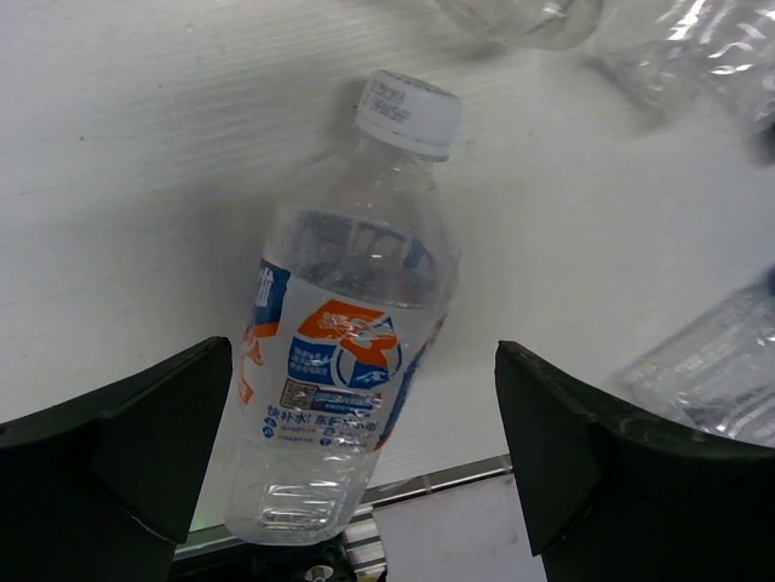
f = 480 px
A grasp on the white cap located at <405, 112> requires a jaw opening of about 2 centimetres.
